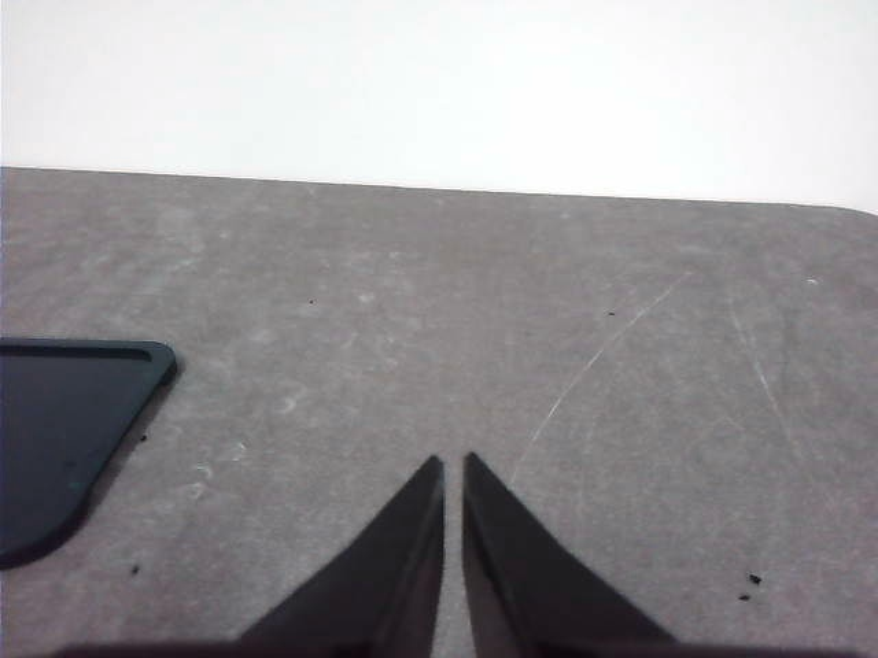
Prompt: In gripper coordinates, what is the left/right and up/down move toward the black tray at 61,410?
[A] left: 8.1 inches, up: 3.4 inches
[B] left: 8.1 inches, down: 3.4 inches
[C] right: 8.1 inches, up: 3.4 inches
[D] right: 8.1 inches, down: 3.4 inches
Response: B

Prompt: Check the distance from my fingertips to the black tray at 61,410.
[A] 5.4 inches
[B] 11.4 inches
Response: B

